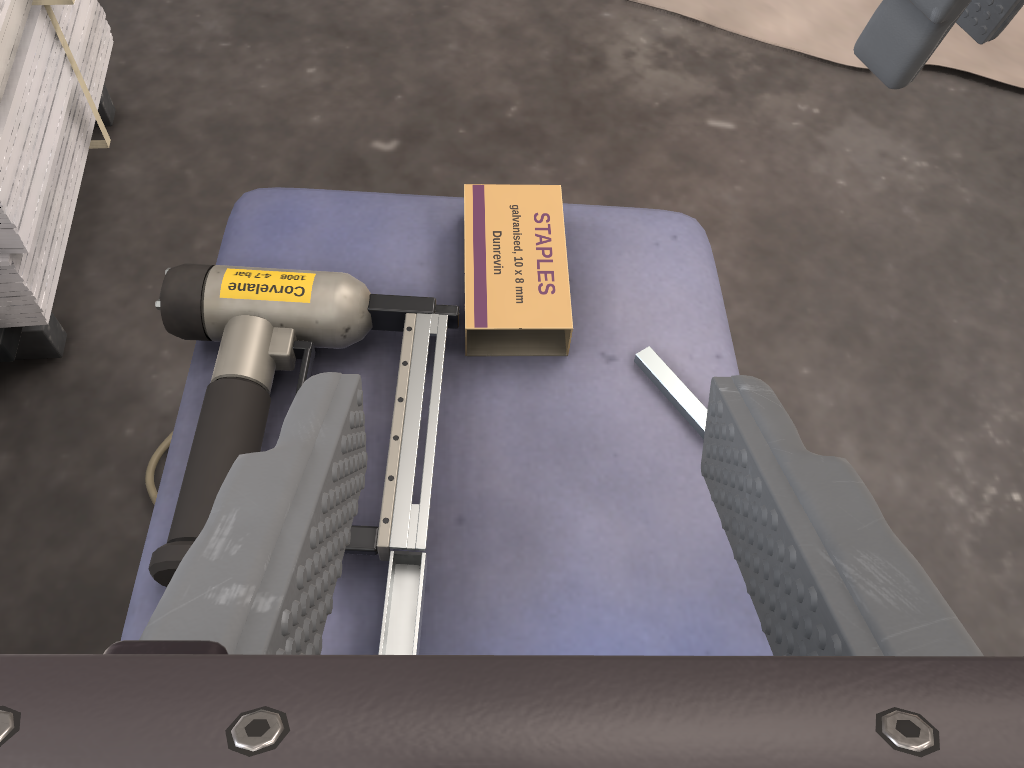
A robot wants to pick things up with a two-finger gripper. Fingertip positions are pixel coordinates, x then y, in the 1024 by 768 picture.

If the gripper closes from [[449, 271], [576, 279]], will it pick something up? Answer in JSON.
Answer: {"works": true}

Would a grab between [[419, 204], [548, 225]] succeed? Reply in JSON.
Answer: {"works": false, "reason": "finger_hits_object"}

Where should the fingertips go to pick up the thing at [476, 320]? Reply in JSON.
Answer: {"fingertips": [[447, 276], [578, 276]]}

